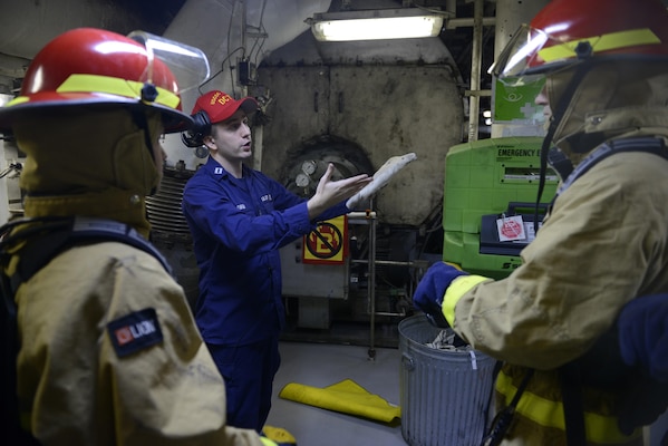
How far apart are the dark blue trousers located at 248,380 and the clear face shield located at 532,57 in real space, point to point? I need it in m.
Around 1.25 meters, point to point.
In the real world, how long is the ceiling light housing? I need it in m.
About 0.66 meters, I think.
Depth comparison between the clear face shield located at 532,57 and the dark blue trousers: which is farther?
The dark blue trousers sits farther back.
